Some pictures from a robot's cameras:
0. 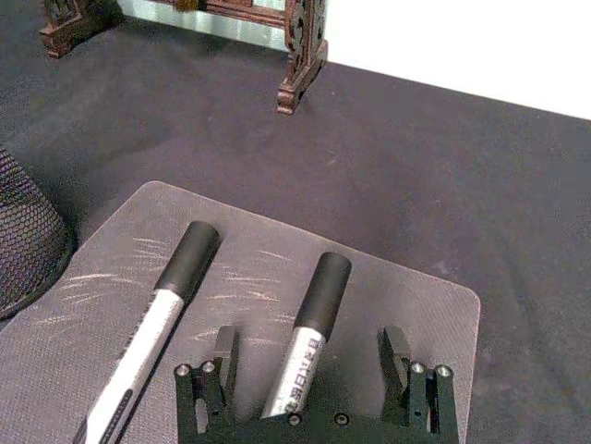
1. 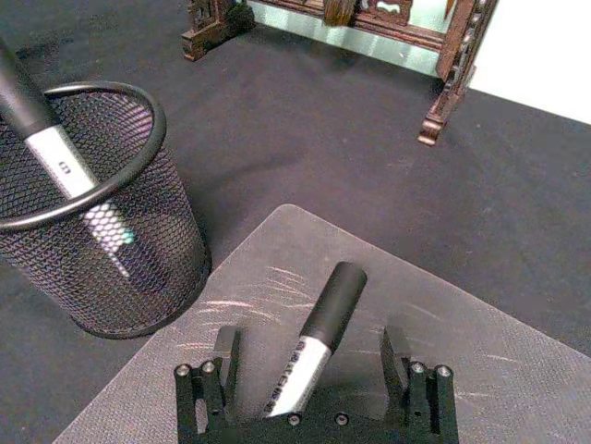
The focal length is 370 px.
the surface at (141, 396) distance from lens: 172mm
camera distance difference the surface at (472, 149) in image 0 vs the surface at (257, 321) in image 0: 90mm
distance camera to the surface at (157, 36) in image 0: 393mm
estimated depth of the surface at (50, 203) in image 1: 172mm
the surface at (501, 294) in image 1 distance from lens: 202mm
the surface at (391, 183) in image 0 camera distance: 261mm
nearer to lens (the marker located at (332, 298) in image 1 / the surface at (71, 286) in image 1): The surface at (71, 286) in image 1
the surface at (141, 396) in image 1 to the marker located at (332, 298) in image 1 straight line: 103mm
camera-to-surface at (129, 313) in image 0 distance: 197mm
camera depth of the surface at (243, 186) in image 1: 260mm
